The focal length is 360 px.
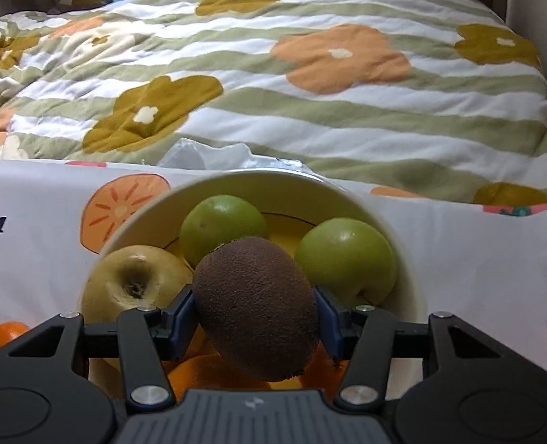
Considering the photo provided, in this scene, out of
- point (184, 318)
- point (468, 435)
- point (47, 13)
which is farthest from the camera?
point (47, 13)

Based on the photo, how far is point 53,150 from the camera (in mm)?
662

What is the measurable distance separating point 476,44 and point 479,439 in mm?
882

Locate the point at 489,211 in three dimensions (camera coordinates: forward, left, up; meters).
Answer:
(0.238, -0.166, 0.007)

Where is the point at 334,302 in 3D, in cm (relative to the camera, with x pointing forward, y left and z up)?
(11.8, -2.1, -2.7)

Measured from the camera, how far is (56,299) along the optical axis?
23.8 cm

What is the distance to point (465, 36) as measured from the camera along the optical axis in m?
0.687

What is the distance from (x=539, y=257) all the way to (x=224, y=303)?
22.2cm

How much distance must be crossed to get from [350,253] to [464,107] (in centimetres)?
53.1

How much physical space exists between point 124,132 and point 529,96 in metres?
0.792

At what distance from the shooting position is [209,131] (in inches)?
22.71

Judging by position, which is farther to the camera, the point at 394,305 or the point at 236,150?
the point at 236,150

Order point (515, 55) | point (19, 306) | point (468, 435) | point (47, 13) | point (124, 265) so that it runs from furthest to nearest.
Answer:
point (47, 13) > point (515, 55) > point (19, 306) > point (124, 265) > point (468, 435)

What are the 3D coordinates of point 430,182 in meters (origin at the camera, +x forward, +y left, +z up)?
(0.472, -0.224, 0.055)

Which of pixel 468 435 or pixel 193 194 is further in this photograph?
pixel 193 194

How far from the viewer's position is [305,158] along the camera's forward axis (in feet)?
1.767

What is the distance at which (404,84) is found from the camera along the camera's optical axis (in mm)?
612

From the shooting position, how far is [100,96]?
0.747 m

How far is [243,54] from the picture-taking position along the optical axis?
2.348ft

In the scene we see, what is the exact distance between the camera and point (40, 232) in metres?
0.278

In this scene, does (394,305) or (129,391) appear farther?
(394,305)

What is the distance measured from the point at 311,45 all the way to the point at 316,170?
0.361m

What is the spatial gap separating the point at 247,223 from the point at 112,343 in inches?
4.90
